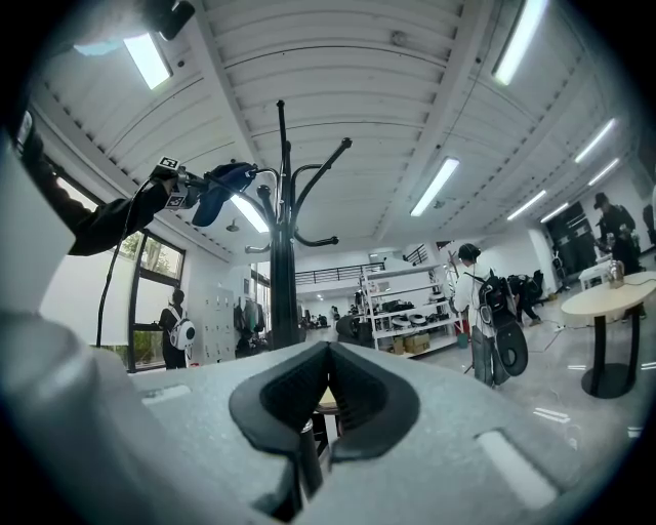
Please estimate how far the point at (311, 238) lies from the point at (273, 136). Answer in m. Use a full sentence.

The vector from the point at (311, 238) to the point at (273, 136) has a length of 2.28 metres.

How far is the point at (331, 252) from where the picture was taken, in m? Use a full sentence.

In this image, the depth of the point at (331, 252) is roughly 3.84 metres.

What's the range from the camera to the point at (468, 213), in m? Use a full sentence.

The camera is separated from the point at (468, 213) by 2.90 metres.

How far is the point at (445, 229) away from the point at (206, 290), in m? Use a full sentence.

The point at (445, 229) and the point at (206, 290) sit about 5.63 metres from each other.

Checking: how far is the point at (273, 136) from my camera right now, in m? Use a full sentence.

The distance from the camera to the point at (273, 136) is 1.25 metres.

